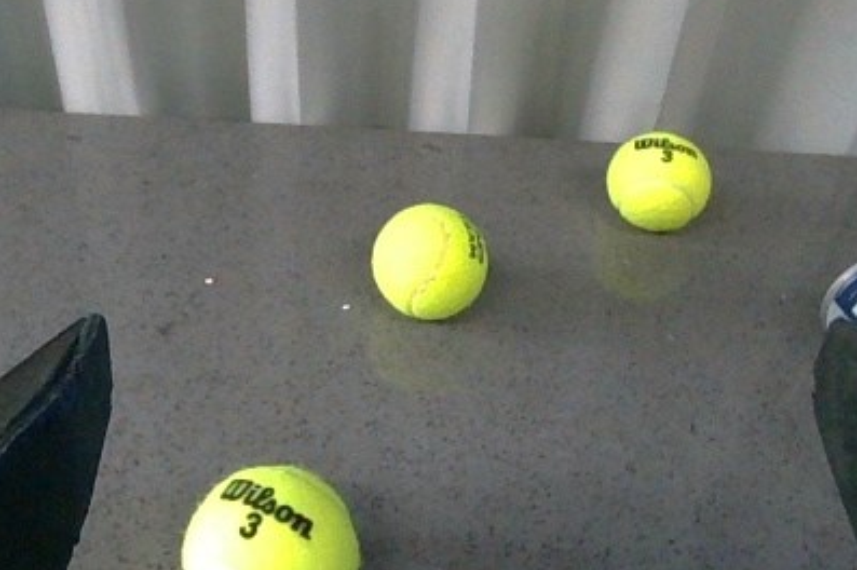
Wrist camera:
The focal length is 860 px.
How far is the tennis ball located at x=270, y=549 displaced vertically from the end effector's aim, in the end effector frame?
(1) down 20.4cm
(2) up 20.4cm
(1) down 20.4cm
Whether the tennis ball located at x=270, y=549 is to the gripper's right.
(1) Yes
(2) No
(2) No
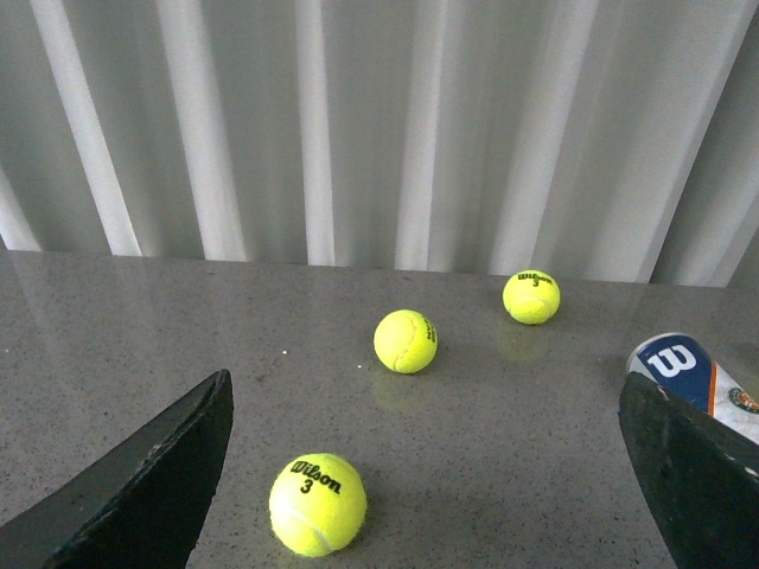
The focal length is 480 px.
How far is the tennis ball located at x=317, y=498 displaced vertically from the end effector's aim, in the end effector frame?
(1) up 20.5cm
(2) down 20.5cm
(2) down 20.5cm
Whether the tennis ball located at x=317, y=498 is to the gripper's right.
(1) No
(2) Yes
(1) No
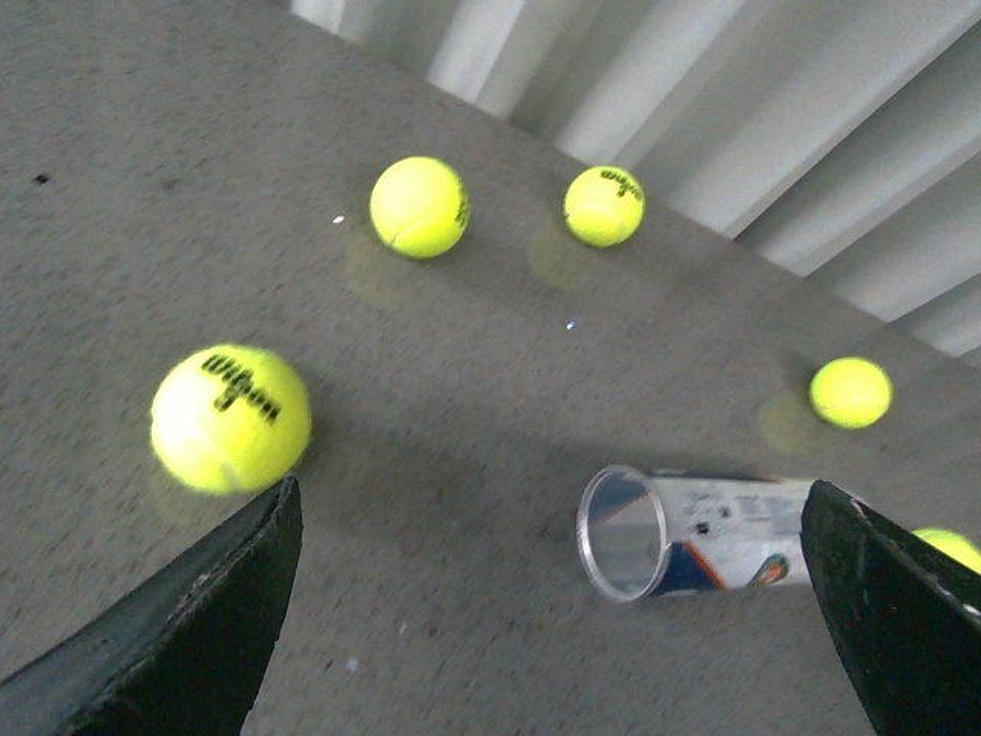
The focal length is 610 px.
Whether the tennis ball located at x=230, y=430 is to the gripper's right.
(1) No
(2) Yes
(1) No
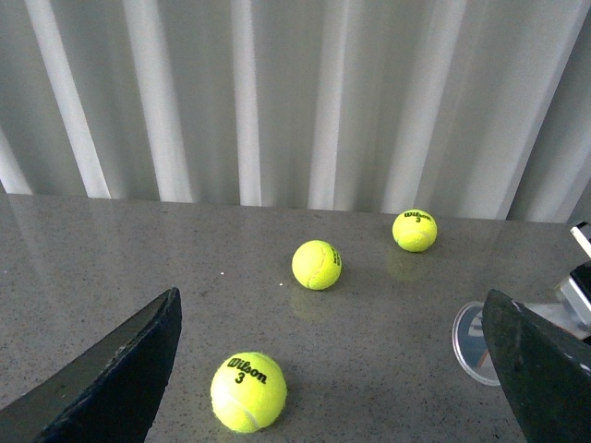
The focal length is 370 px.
Whether the tennis ball located at x=249, y=388 is to the gripper's right.
(1) Yes
(2) No
(2) No
